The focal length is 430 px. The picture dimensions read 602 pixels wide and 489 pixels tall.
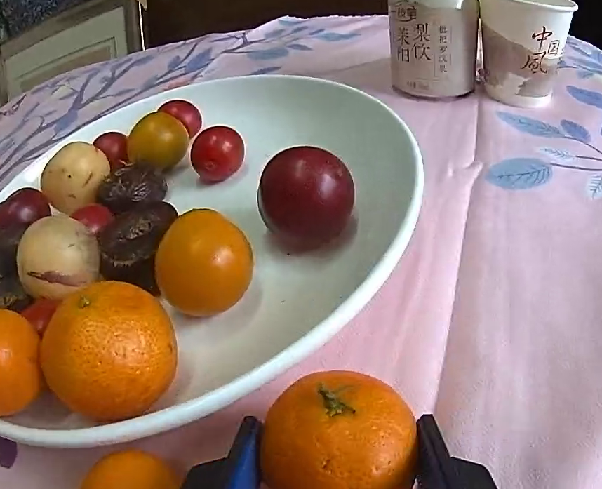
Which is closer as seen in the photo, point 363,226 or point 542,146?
point 363,226

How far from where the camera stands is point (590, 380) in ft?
0.389

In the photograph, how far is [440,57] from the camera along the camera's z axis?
0.889 ft

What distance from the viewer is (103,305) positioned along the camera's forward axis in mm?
121

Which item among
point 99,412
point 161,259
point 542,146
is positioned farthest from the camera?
point 542,146

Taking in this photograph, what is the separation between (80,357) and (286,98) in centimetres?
20.6

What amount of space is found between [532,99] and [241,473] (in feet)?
0.978

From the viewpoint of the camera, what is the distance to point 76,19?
102.7cm

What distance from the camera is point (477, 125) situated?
255 millimetres

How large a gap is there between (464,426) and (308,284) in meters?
0.080

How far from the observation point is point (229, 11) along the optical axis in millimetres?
1015

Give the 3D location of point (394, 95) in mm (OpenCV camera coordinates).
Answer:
(67, -113, 305)

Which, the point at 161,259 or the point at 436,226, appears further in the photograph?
the point at 436,226

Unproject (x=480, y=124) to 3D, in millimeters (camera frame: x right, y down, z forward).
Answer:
(112, -81, 256)

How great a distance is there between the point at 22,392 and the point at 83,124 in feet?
1.134

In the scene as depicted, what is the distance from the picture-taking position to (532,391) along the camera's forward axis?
0.402 feet

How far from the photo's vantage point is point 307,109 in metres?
0.256

